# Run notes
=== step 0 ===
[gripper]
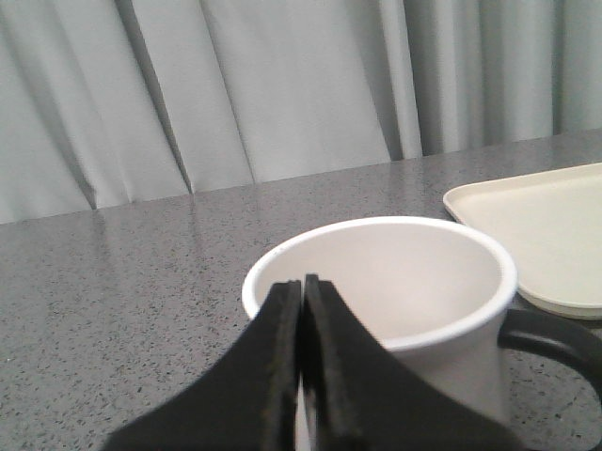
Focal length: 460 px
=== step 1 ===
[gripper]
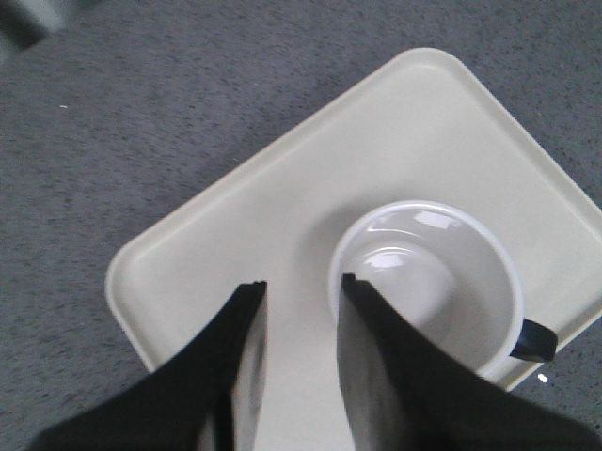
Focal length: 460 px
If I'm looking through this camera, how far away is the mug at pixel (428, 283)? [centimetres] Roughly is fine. 31cm.
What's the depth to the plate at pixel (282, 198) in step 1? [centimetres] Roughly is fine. 33cm.
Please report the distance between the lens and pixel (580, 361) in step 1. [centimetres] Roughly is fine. 30cm.
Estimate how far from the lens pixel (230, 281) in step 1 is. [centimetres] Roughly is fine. 32cm.
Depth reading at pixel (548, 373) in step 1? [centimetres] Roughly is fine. 30cm.
